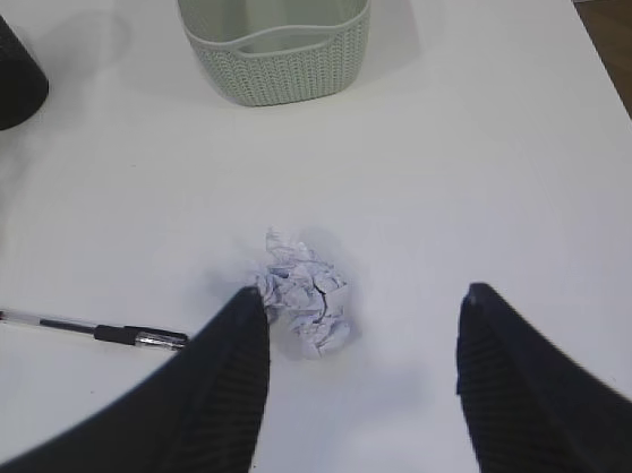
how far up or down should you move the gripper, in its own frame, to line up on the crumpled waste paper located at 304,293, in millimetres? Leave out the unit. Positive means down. 142
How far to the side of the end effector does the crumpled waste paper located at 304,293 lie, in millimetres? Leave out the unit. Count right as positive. -32
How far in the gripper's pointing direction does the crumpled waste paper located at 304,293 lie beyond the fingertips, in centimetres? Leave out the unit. 20.3
